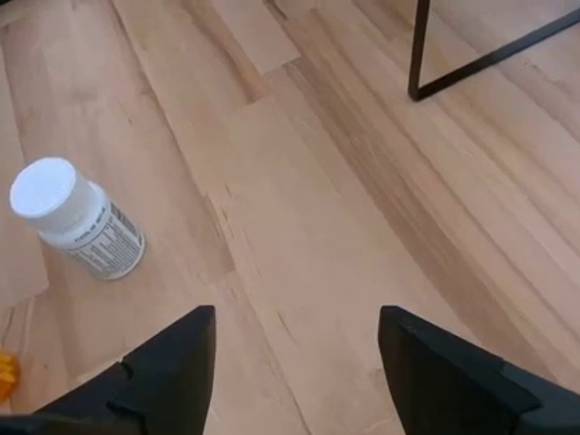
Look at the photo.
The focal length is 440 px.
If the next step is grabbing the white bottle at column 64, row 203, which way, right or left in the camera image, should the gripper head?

Left.

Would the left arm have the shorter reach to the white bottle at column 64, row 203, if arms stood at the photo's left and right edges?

Yes.

